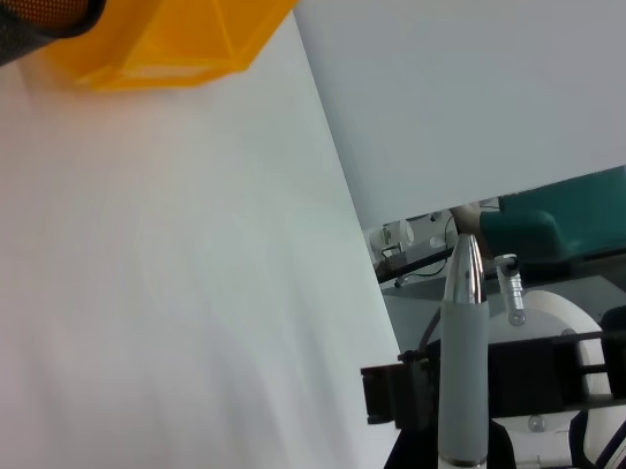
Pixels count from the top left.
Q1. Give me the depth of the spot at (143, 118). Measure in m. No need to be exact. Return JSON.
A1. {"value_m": 0.45}

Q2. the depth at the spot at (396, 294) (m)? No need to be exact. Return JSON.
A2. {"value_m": 2.14}

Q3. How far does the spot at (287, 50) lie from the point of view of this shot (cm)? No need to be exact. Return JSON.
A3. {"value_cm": 71}

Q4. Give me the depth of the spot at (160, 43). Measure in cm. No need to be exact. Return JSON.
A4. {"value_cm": 46}

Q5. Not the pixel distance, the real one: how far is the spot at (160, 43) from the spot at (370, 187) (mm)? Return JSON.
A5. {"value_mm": 377}

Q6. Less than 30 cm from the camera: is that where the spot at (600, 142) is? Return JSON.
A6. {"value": false}

